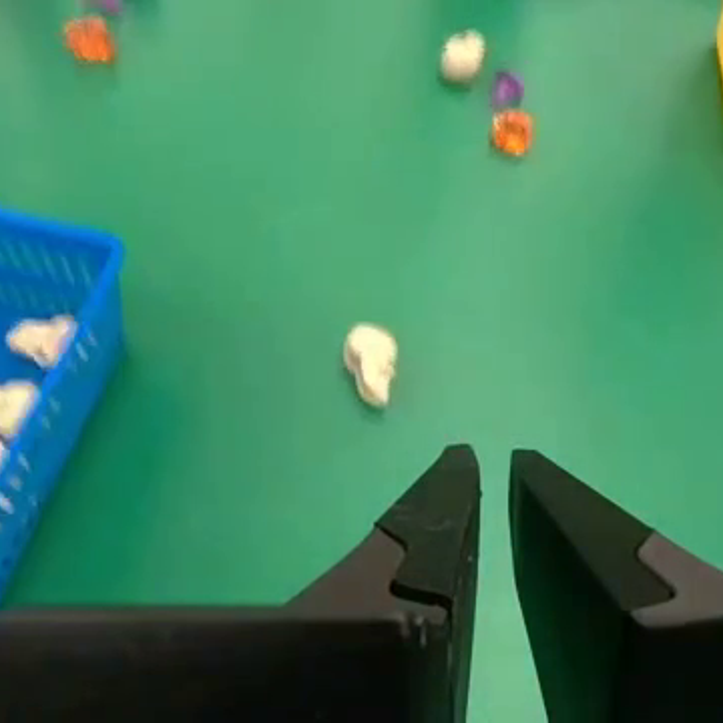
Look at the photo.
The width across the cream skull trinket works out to 22 millimeters.
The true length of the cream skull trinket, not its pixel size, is 35 millimeters.
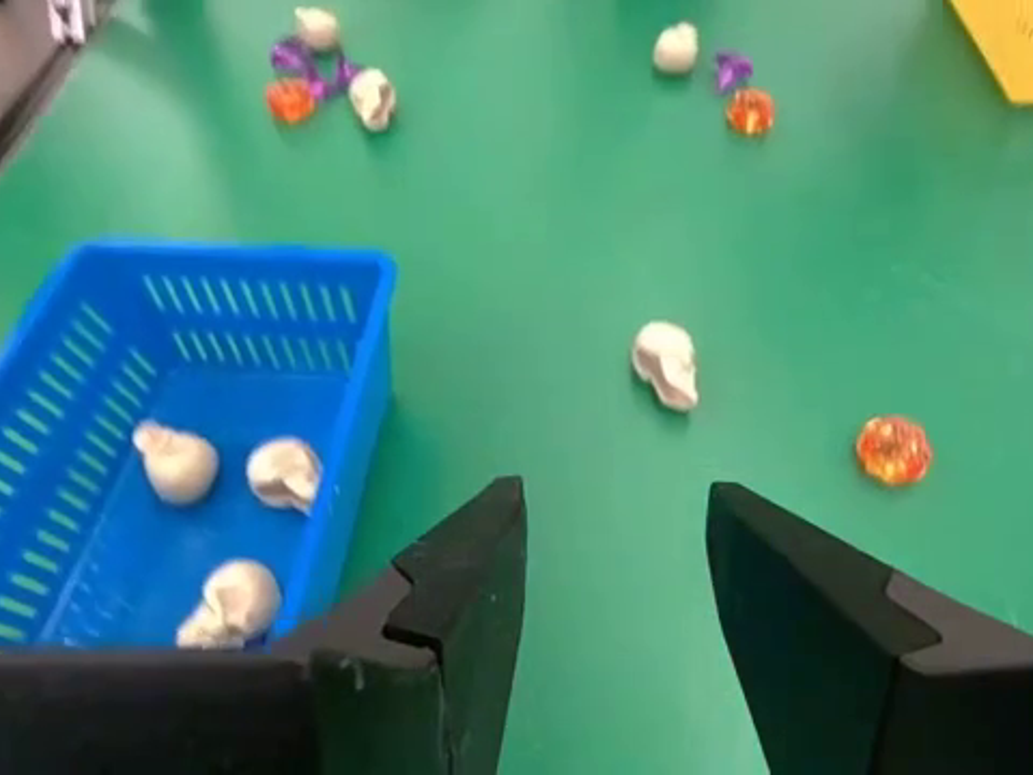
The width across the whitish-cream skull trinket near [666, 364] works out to 23 millimeters.
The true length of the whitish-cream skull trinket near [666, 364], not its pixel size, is 33 millimeters.
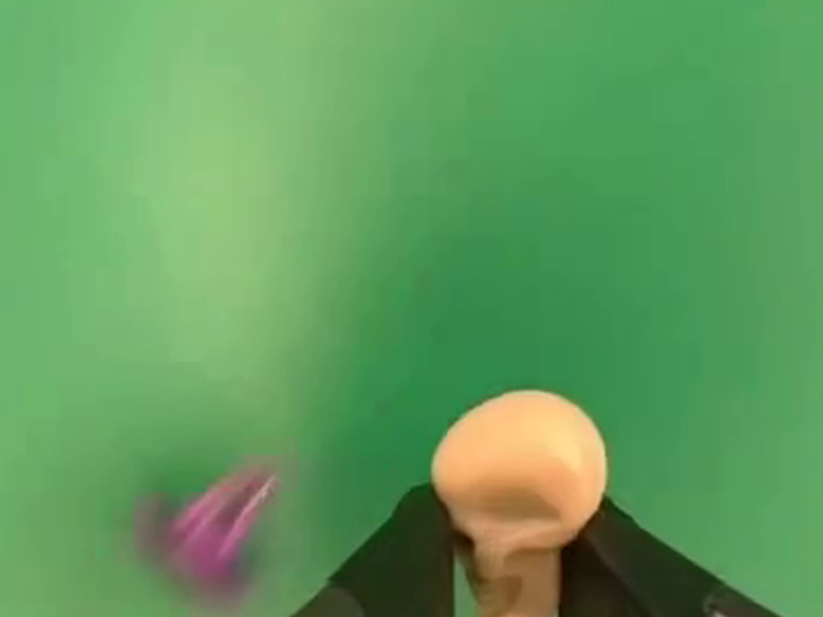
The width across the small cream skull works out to 18 millimeters.
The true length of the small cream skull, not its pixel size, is 27 millimeters.
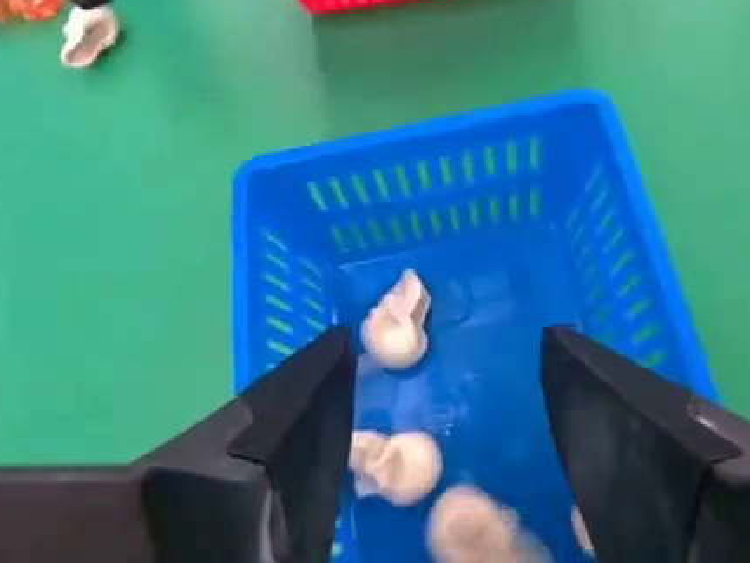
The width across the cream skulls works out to 28 millimeters.
